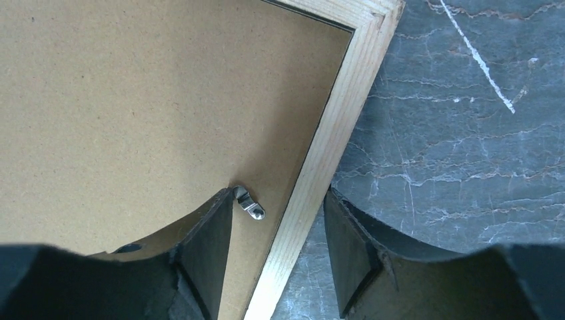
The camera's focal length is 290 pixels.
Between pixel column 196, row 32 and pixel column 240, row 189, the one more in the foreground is pixel column 196, row 32.
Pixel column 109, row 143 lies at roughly 155 millimeters from the camera.
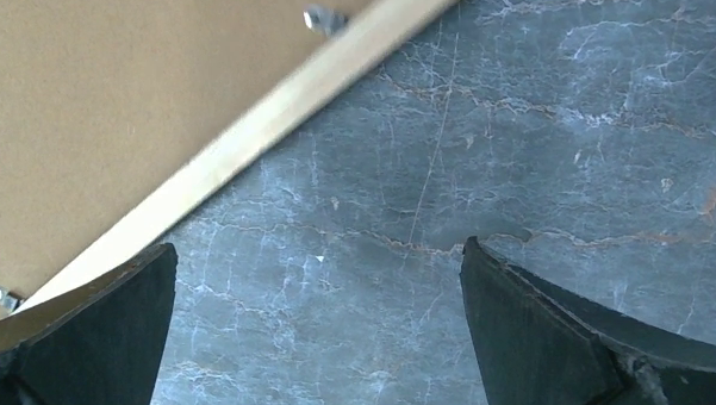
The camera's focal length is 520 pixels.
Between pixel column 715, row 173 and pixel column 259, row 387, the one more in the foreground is pixel column 715, row 173.
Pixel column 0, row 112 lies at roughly 215 millimeters from the camera.
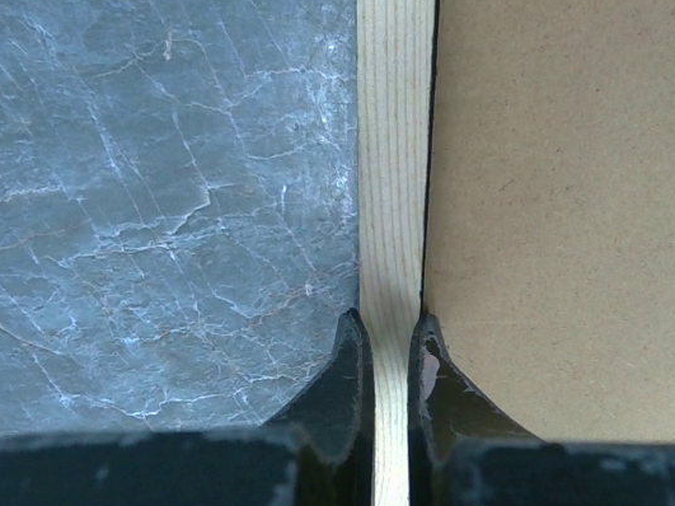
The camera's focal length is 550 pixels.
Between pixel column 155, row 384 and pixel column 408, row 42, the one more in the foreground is pixel column 408, row 42.
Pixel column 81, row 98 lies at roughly 146 millimeters from the camera.
